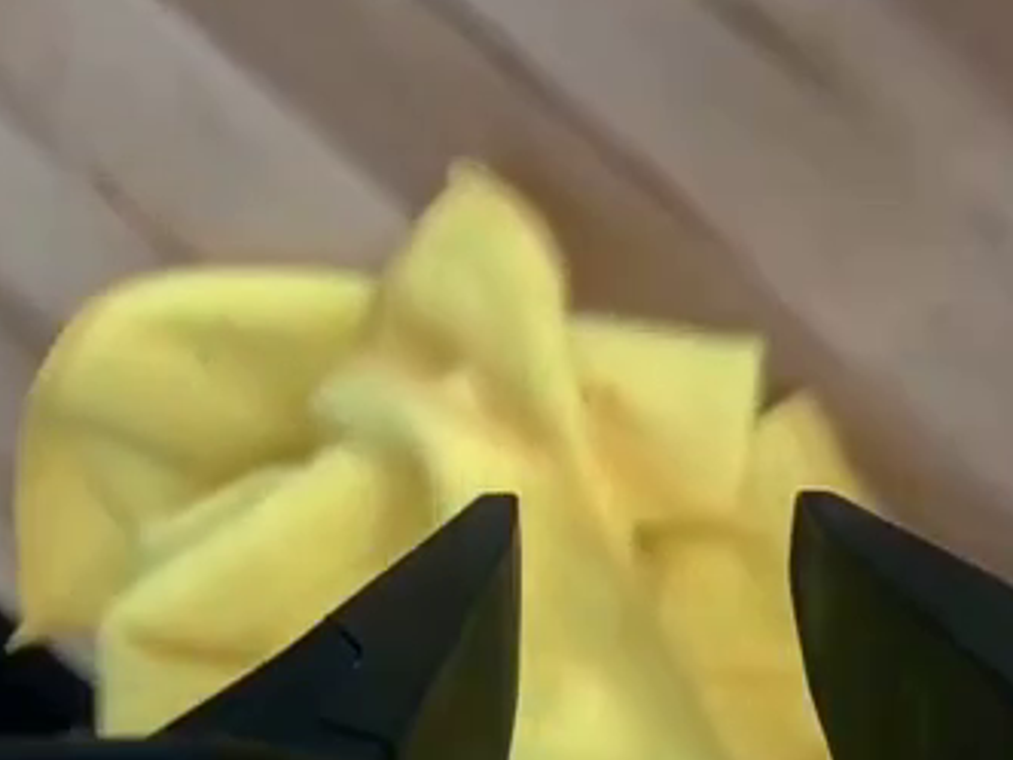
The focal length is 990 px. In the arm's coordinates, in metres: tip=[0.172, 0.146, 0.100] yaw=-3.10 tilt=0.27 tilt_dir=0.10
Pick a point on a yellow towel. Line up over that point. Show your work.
Yellow towel: pixel (407, 474)
Where the gripper would land: (771, 263)
Offset right in the picture ≈ -0.057 m
Offset up in the picture ≈ -0.028 m
Picture right, in the arm's axes = (cos(yaw), sin(yaw)) = (cos(-3.10), sin(-3.10)) = (-0.999, -0.042)
Picture up, in the arm's axes = (-sin(yaw), cos(yaw)) = (0.042, -0.999)
Move = offset right · picture right + offset up · picture up = -0.057 · (-0.999, -0.042) + (-0.028) · (0.042, -0.999) = (0.056, 0.030) m
New position = tip + move = (0.172, 0.146) + (0.056, 0.030) = (0.228, 0.176) m
Length of the move = √(0.056² + 0.030²) = 0.064 m
Lined up before moving (within 0.02 m)? 0.064 ≥ 0.02, so no
